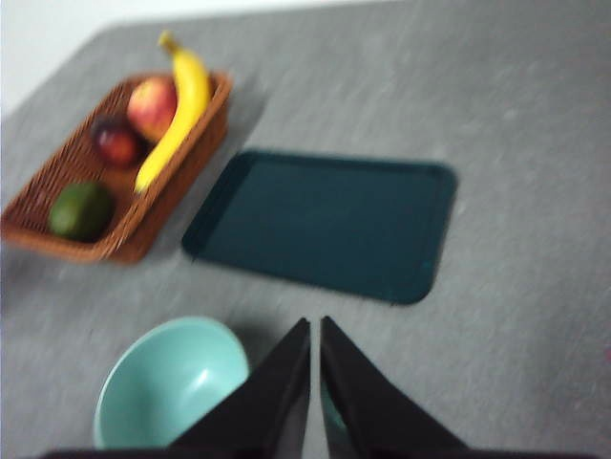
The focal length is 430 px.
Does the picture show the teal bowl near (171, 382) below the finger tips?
Yes.
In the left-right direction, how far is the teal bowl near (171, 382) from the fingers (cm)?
Left: 11.9 centimeters.
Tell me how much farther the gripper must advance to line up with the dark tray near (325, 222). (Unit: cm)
30.5 centimeters.
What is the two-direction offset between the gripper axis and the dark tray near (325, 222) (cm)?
Right: 1.2 centimeters, then down: 8.0 centimeters.
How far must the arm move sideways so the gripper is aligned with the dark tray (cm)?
Right: 1.2 centimeters.
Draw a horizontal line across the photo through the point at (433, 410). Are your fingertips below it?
No.
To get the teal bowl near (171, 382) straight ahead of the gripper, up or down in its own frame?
Down.
